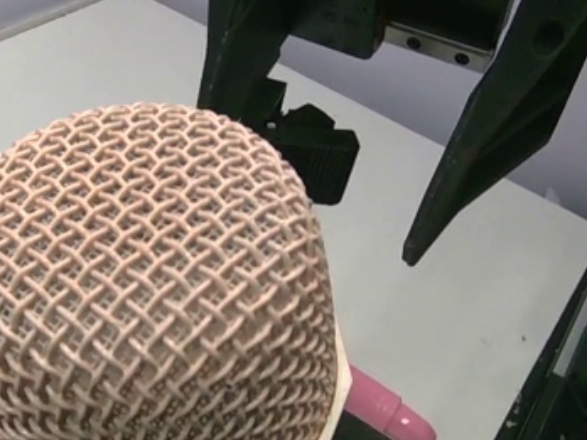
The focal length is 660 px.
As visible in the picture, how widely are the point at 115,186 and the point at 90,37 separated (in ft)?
2.77

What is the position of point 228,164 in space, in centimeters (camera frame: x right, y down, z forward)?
(-0.8, -0.6, 7.8)

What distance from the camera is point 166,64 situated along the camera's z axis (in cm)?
83.7

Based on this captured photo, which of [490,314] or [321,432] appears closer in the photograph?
[321,432]

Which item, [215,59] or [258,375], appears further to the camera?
[215,59]

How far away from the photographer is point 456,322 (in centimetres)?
61.7

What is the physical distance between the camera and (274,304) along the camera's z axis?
73 millimetres

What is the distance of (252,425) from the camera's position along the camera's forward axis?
0.07m

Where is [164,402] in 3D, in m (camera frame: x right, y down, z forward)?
(-0.013, 0.019, 0.066)

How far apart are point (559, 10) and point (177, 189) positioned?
16.6 cm

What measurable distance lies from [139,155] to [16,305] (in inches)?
0.89

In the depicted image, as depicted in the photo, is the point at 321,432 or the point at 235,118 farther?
the point at 235,118

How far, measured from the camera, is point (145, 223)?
0.07m

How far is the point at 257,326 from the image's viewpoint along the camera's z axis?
0.233ft

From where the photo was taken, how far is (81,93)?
0.76 metres

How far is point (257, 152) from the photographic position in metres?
0.08

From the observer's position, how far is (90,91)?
0.76 metres

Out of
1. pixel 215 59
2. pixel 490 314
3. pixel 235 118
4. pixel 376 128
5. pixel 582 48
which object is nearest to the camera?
pixel 582 48

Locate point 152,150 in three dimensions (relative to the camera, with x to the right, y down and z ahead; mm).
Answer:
(-16, -8, 76)

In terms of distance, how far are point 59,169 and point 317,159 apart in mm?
168

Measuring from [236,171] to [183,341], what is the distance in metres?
0.02

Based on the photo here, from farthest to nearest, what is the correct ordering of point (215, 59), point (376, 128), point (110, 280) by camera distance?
point (376, 128)
point (215, 59)
point (110, 280)

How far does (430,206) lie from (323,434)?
15.2cm
